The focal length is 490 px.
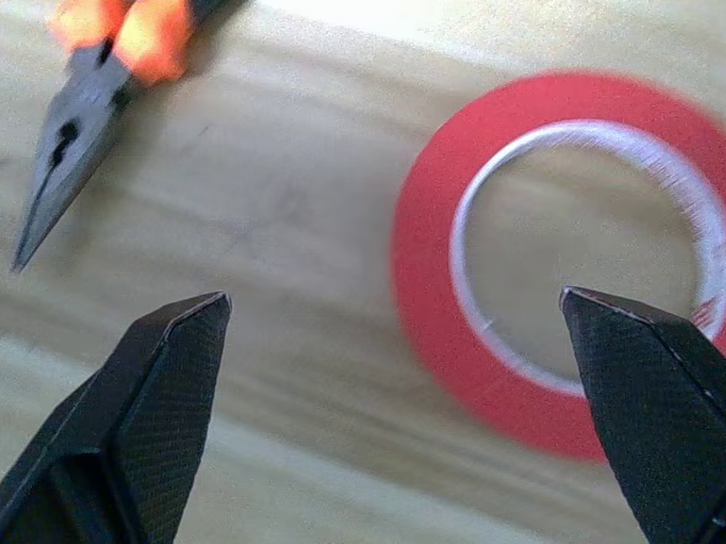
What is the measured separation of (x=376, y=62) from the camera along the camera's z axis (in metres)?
0.159

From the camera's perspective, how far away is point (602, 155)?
15.3 centimetres

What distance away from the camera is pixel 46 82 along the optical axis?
6.31 inches

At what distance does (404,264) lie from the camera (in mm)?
146

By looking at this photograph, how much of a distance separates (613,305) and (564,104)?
0.085m

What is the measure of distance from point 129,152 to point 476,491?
0.501 feet

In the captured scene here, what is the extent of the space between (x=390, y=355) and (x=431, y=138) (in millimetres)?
70

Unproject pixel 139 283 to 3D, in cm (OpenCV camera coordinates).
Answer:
(-7.2, 0.4, 15.3)

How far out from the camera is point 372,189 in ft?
0.506

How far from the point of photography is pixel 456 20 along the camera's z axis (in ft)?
0.525

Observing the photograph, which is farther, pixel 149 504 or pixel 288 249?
pixel 288 249

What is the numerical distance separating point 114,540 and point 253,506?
9.3 centimetres

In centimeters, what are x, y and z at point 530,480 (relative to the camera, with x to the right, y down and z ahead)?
(4.9, 6.2, 14.4)

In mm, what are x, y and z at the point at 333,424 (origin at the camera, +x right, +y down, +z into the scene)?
(-9, 47, 148)

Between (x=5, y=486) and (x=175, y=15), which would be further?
(x=175, y=15)

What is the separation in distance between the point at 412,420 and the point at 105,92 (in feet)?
0.449

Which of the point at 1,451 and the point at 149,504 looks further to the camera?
the point at 1,451

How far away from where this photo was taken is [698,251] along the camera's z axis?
150 millimetres

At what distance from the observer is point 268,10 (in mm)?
162

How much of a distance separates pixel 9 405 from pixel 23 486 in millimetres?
127

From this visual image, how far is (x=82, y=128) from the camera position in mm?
143
